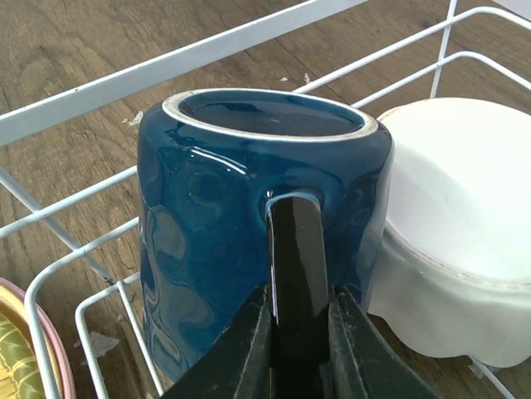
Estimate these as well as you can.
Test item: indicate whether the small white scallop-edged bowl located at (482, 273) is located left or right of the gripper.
Right.
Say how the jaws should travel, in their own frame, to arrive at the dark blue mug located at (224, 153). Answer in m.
Left by 0.020 m, up by 0.037 m, forward by 0.016 m.
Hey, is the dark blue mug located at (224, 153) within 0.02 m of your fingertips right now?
Nope.
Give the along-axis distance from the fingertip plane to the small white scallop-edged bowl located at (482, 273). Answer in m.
0.034 m.
